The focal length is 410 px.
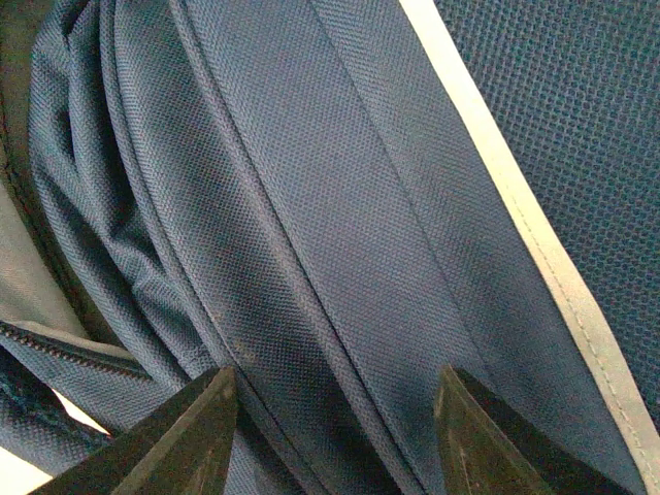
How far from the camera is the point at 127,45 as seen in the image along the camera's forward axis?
0.10 meters

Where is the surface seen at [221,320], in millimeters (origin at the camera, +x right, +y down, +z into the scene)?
(-26, 18, 97)

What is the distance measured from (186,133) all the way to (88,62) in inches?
1.43

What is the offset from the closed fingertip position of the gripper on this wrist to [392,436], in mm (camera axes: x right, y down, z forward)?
(14, 13, 3)

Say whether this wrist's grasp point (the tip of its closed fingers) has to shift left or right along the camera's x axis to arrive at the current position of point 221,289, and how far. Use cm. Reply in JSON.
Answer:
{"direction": "left", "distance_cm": 2.7}

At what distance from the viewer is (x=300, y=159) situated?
9.2 cm

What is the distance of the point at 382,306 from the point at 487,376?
3.0 cm

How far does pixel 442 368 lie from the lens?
9.5cm

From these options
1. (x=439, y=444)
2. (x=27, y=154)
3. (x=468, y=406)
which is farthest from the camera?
(x=27, y=154)

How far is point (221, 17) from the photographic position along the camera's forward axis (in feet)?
0.29

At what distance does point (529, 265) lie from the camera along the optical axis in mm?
90

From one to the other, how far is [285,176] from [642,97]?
0.08m

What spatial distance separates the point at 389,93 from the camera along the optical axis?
88 millimetres

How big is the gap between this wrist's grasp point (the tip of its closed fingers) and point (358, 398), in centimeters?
0.7

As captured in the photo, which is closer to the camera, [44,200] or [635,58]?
[635,58]

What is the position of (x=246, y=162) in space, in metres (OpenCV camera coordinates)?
(-0.019, -0.019, 0.092)

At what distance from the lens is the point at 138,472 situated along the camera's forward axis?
5.5cm

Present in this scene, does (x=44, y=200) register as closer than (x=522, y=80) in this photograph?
No

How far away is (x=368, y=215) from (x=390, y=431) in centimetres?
5.3

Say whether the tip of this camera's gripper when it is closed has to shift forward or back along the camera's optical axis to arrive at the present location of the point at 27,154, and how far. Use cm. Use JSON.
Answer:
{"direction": "forward", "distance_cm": 2.3}

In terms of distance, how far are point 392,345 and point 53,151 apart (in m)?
0.10

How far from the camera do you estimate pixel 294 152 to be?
0.302ft

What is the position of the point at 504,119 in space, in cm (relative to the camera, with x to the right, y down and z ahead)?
(3.7, -2.7, 8.5)

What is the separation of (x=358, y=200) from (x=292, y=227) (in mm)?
16

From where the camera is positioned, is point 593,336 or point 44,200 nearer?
point 593,336

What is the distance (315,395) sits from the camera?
10.2 centimetres

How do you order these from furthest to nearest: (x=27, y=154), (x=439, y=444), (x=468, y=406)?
1. (x=27, y=154)
2. (x=439, y=444)
3. (x=468, y=406)
